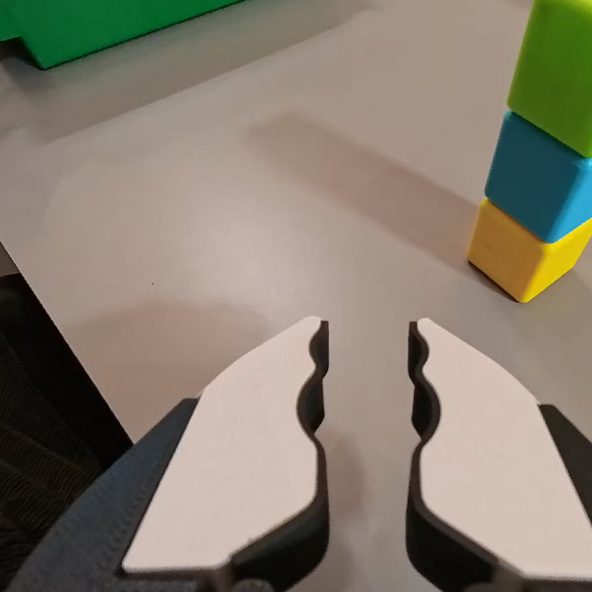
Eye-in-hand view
Of the surface at [520, 206] and the long grey desk at [239, 172], the one with the larger depth is the long grey desk at [239, 172].
The actual distance between the surface at [363, 365] and the long grey desk at [239, 172] is close to 0.157m.
In this image, the depth of the surface at [363, 365] is roughly 0.207m.
